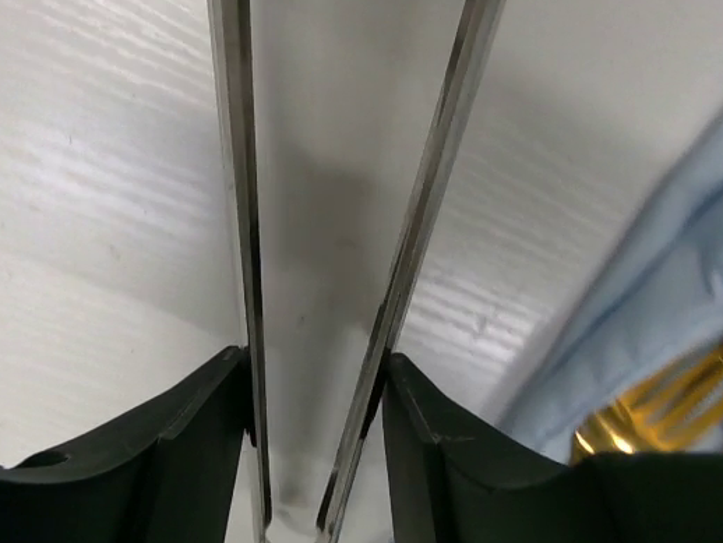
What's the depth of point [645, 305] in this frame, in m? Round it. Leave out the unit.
0.14
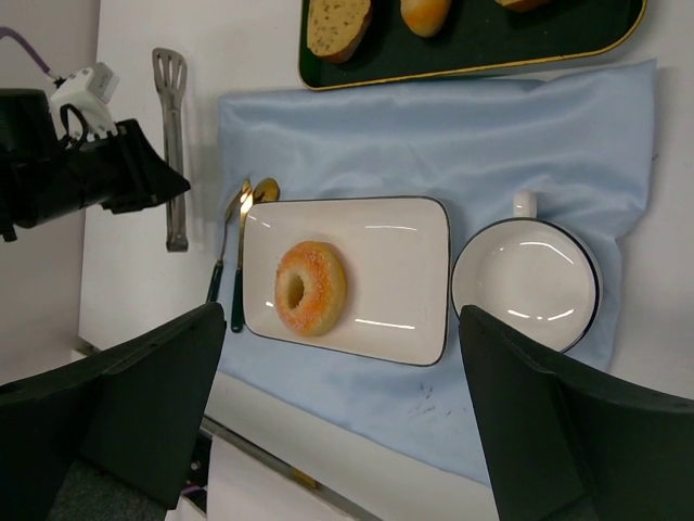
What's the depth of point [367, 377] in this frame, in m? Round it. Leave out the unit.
0.44
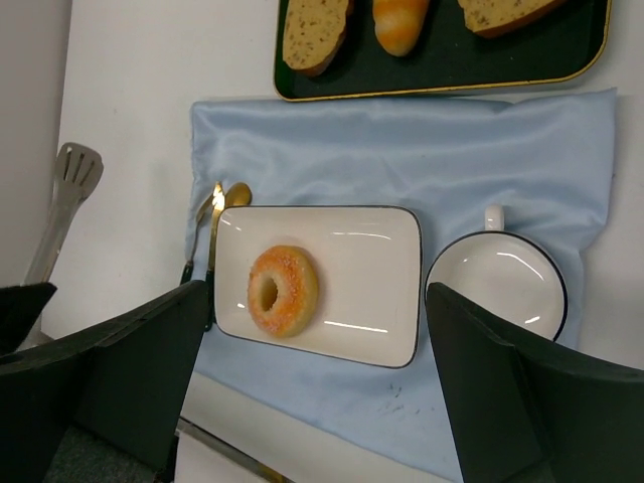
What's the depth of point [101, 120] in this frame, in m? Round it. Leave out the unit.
0.63
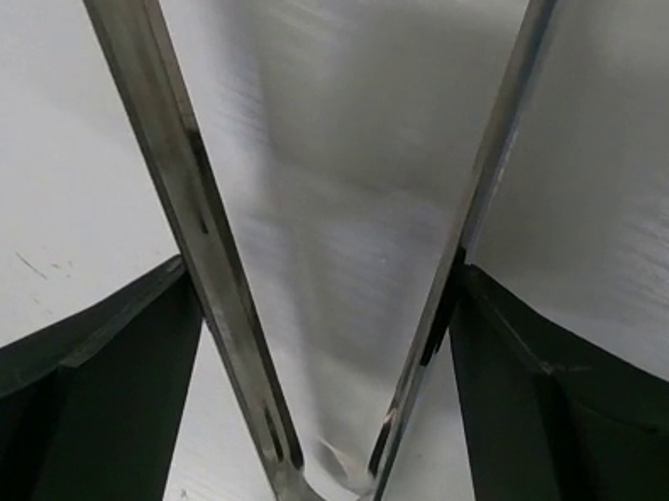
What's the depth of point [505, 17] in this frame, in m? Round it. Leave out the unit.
0.12
